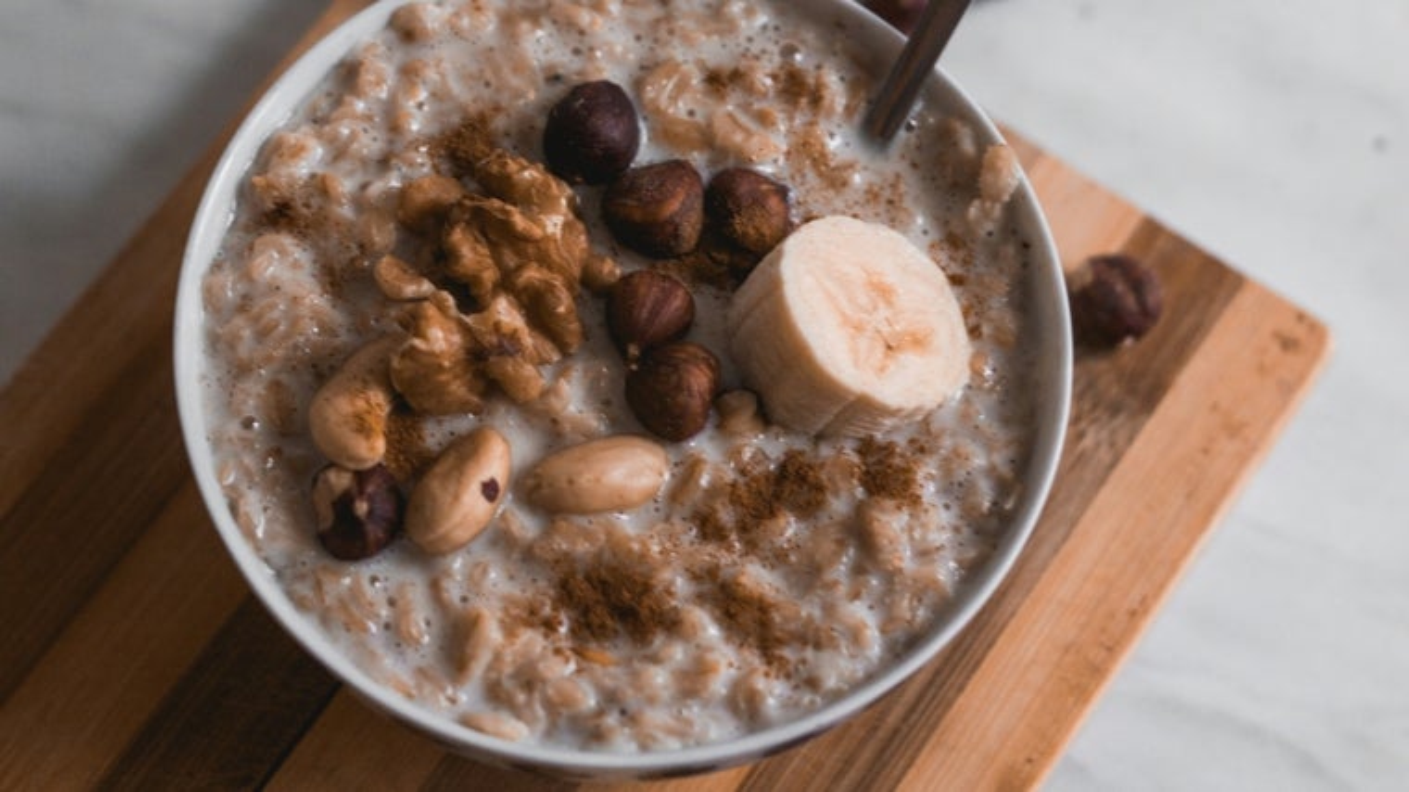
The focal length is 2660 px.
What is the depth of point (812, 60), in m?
0.42
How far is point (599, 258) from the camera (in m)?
0.40
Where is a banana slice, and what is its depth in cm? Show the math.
Position in the image: (848, 331)
Opposite edges: (731, 308), (970, 351)
Apparent size = sqrt((970 - 731)^2 + (351 - 308)^2) = 243 px
Physical size ≈ 3.6 cm
Depth = focal length * physical size / apparent size = 2660 * 3.6 / 243 = 39.4 cm
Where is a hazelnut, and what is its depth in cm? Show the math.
Position in the image: (657, 208)
Opposite edges: (603, 217), (703, 201)
Apparent size = sqrt((703 - 603)^2 + (217 - 201)^2) = 101 px
Physical size ≈ 1.5 cm
Depth = focal length * physical size / apparent size = 2660 * 1.5 / 101 = 39.5 cm
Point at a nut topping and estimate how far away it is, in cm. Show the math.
Position in the image: (355, 408)
Opposite edges: (338, 464), (379, 340)
Apparent size = sqrt((379 - 338)^2 + (464 - 340)^2) = 131 px
Physical size ≈ 1.9 cm
Depth = focal length * physical size / apparent size = 2660 * 1.9 / 131 = 38.6 cm
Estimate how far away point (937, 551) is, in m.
0.40
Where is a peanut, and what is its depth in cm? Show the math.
Position in the image: (597, 475)
Opposite edges: (523, 490), (668, 462)
Apparent size = sqrt((668 - 523)^2 + (490 - 462)^2) = 148 px
Physical size ≈ 2.1 cm
Depth = focal length * physical size / apparent size = 2660 * 2.1 / 148 = 37.7 cm
